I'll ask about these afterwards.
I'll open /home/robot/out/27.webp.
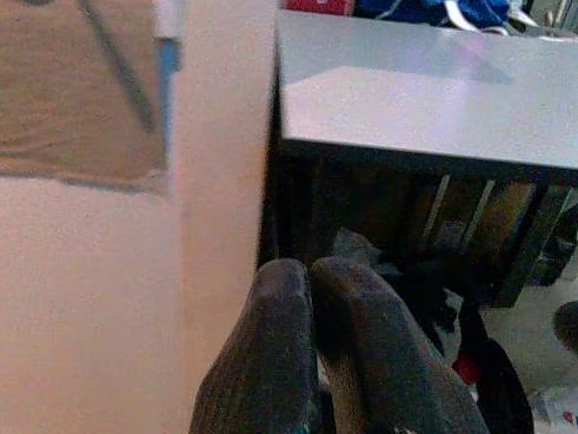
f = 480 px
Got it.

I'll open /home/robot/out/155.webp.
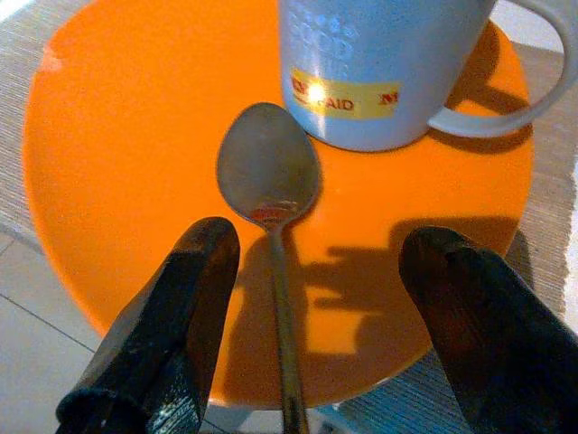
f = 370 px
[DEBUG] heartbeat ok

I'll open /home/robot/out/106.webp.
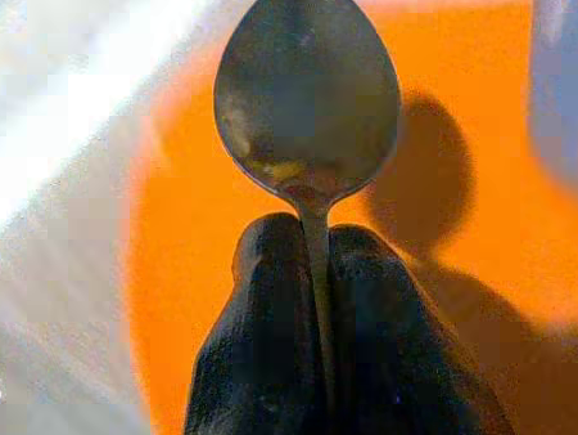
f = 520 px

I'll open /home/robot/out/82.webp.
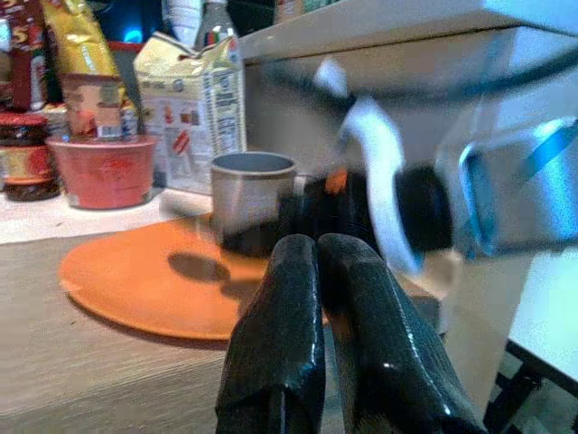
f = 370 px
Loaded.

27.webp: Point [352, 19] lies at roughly 86.6 centimetres from the camera.
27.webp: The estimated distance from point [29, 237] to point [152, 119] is 23.4 centimetres.
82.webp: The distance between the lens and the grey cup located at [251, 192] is 28.3 centimetres.
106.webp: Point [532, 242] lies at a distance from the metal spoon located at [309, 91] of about 6.3 centimetres.
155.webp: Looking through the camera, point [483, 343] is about 6.7 centimetres away.
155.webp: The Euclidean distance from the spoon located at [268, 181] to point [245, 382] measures 6.9 centimetres.
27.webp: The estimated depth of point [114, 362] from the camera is 69.7 centimetres.
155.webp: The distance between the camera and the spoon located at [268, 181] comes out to 13.9 centimetres.
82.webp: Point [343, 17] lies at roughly 34.7 centimetres from the camera.
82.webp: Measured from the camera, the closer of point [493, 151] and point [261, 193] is point [493, 151].
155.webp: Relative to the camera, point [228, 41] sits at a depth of 19.3 centimetres.
